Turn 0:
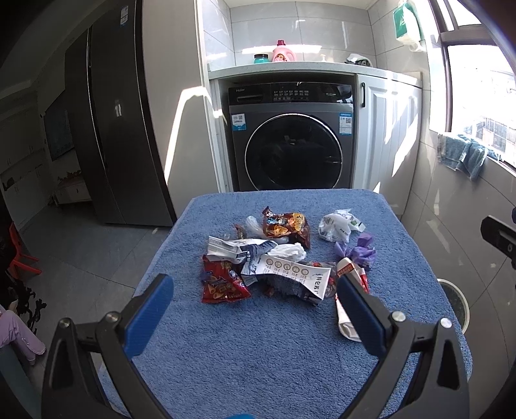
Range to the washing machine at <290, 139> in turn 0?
0.86 metres.
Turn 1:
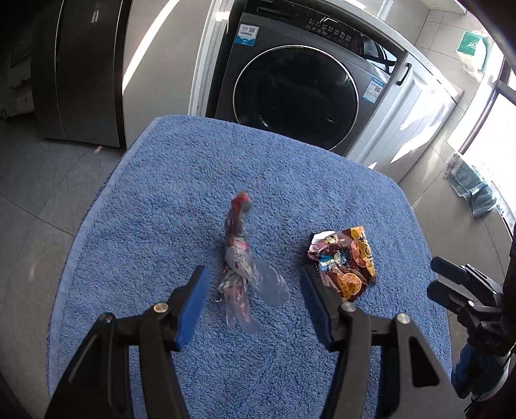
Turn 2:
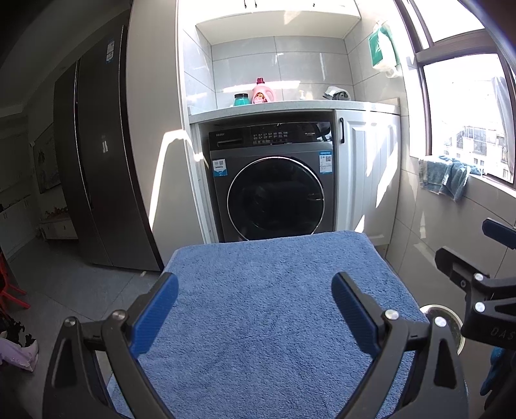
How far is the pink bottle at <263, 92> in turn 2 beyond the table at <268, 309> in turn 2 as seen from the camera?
0.87 metres.
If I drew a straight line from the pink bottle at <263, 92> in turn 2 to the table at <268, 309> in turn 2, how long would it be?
1.39 metres.
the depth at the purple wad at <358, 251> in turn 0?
0.29 metres.
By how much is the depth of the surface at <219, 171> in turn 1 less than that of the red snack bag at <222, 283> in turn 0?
0.04 metres.
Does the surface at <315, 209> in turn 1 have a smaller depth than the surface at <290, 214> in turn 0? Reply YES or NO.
YES.
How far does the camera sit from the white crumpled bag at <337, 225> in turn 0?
0.38 metres.
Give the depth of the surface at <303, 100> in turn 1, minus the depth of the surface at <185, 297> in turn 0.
0.32 metres.
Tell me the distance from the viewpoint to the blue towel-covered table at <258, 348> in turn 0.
0.22 metres.
